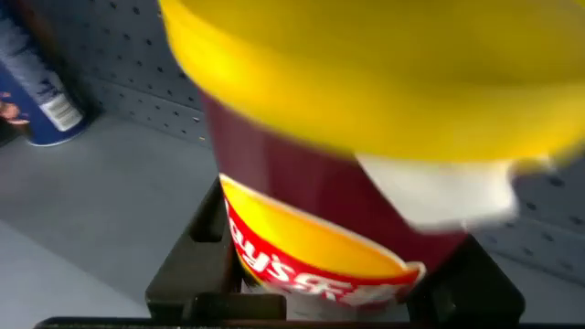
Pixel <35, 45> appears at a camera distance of 10.8 in.
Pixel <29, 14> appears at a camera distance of 11.0 in.
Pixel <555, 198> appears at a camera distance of 7.0 in.
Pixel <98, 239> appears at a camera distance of 9.5 in.
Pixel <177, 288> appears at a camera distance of 2.8 in.
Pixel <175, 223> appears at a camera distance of 9.9 in.
